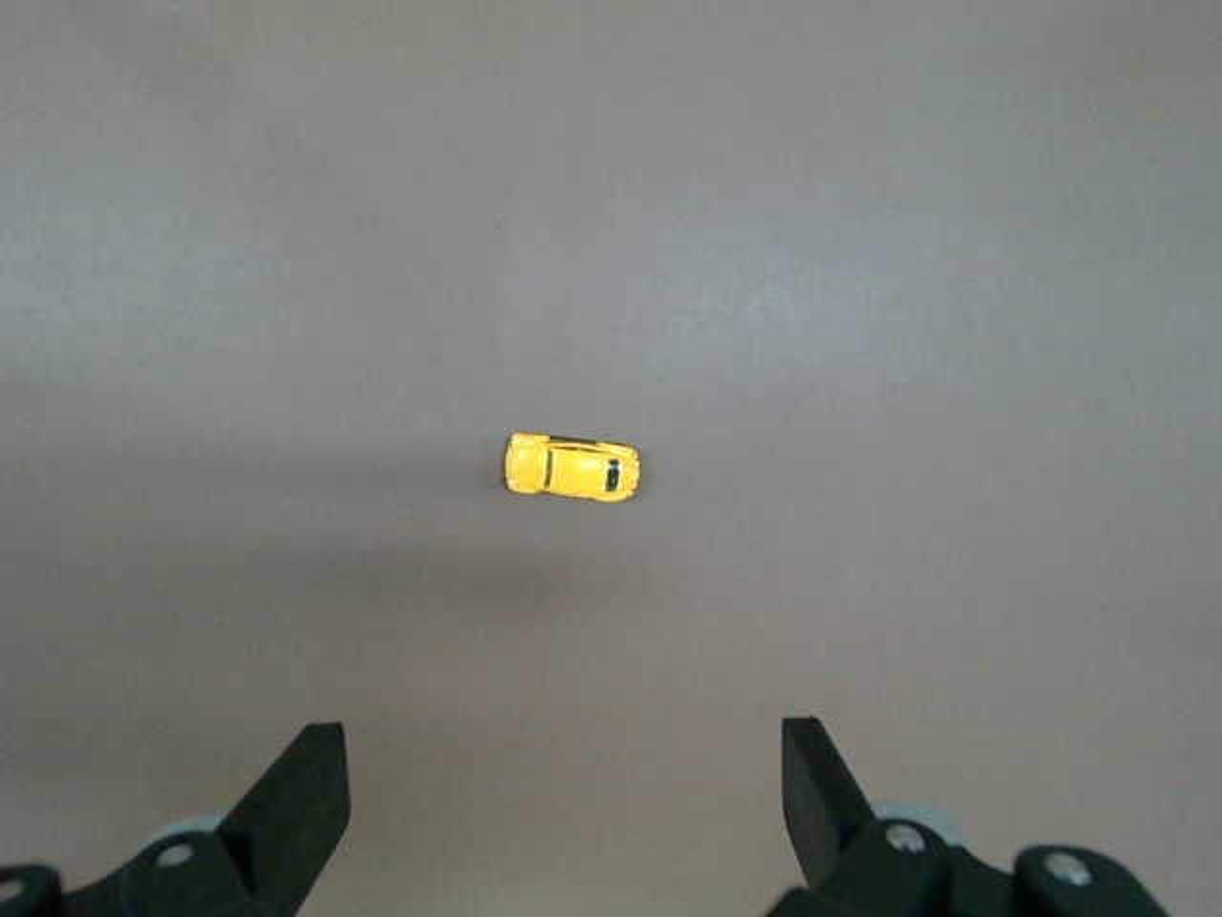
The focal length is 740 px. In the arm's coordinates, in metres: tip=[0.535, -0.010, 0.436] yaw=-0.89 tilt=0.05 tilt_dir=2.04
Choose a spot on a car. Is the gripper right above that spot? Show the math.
Car: pixel (587, 469)
Where the gripper would land: (620, 483)
Gap right in the image ≈ -0.024 m
Gap up in the image ≈ 0.012 m
Image right, in the arm's axes = (cos(yaw), sin(yaw)) = (cos(-0.89), sin(-0.89)) = (0.629, -0.777)
Image up, in the arm's axes = (-sin(yaw), cos(yaw)) = (0.777, 0.629)
Move = gap right × image right + gap up × image up = -0.024 × (0.629, -0.777) + 0.012 × (0.777, 0.629) = (-0.006, 0.026) m
Target = tip + move = (0.535, -0.010) + (-0.006, 0.026) = (0.529, 0.016) m
Length of the move = √((-0.006)² + 0.026²) = 0.027 m
Lined up (within 0.02 m)? 0.027 ≥ 0.02, so no
